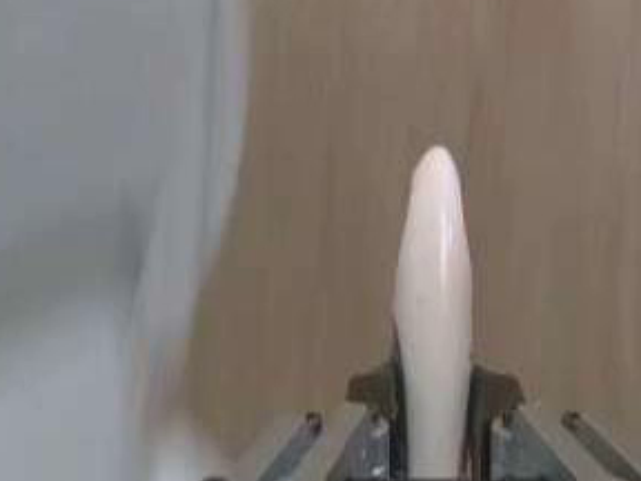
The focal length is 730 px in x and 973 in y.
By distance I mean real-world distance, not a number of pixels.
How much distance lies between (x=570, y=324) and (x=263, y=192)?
23.4cm

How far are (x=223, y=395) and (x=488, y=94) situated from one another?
274mm

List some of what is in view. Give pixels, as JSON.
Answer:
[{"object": "handle", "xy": [435, 275]}]

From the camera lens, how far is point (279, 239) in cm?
54.2

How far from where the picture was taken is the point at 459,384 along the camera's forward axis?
0.605 ft

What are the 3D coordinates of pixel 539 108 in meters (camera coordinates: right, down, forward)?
(0.135, -0.062, 0.436)

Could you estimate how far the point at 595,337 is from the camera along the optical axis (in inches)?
17.07

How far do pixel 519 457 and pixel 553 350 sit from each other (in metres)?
0.31

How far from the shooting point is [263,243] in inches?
21.63

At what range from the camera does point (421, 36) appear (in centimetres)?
47.1

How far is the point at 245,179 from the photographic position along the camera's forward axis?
1.813 ft

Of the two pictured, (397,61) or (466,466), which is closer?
(466,466)

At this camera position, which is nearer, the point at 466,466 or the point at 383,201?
the point at 466,466

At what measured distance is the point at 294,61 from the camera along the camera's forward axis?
522mm

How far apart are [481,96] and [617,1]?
95mm

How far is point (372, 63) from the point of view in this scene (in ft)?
1.61

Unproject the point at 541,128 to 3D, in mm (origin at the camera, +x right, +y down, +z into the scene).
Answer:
(136, -52, 437)
